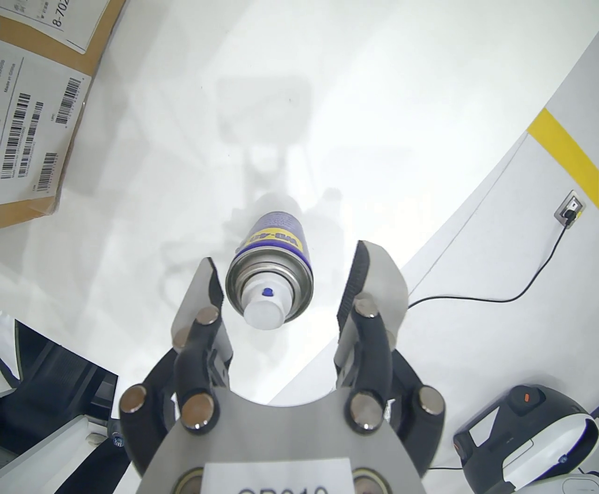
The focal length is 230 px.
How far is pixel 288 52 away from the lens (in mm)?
152

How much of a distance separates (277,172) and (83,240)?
0.188 meters

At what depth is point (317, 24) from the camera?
14.6 cm

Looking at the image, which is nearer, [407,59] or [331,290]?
[407,59]

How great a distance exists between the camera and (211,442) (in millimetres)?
61

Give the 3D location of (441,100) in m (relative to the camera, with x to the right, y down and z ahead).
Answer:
(0.112, -0.112, 0.162)

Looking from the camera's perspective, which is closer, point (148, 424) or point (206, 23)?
point (148, 424)

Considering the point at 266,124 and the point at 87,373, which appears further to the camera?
the point at 87,373

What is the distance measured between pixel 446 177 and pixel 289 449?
20.7 cm

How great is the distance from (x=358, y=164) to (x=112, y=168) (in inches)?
7.80

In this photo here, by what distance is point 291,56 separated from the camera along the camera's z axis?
0.502ft

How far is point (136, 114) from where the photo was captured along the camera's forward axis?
0.541 feet

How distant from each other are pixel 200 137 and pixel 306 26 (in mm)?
109

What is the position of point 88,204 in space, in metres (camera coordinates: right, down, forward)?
(-0.177, -0.038, 0.190)

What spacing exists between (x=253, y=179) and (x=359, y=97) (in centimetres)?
10.1

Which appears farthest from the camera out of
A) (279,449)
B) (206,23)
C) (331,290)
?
(331,290)

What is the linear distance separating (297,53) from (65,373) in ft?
2.862

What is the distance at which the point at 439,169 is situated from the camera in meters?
0.178

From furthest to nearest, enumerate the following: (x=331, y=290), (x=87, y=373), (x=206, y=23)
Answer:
(x=87, y=373) → (x=331, y=290) → (x=206, y=23)

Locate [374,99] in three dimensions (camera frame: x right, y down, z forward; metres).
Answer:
(0.060, -0.110, 0.163)

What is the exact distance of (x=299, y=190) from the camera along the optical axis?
18.6cm

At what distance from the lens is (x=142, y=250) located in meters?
0.206

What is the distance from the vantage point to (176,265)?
0.211 m
